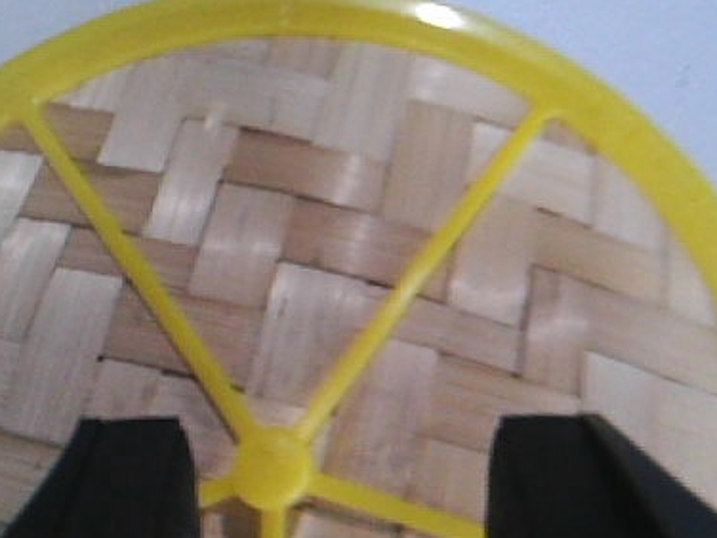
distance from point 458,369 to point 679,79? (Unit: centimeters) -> 23.0 centimeters
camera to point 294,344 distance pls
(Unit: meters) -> 0.178 meters
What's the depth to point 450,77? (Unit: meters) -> 0.204 meters
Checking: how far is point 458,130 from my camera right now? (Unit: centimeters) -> 19.9 centimeters
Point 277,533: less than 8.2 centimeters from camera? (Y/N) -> N
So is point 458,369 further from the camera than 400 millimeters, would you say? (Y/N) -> N
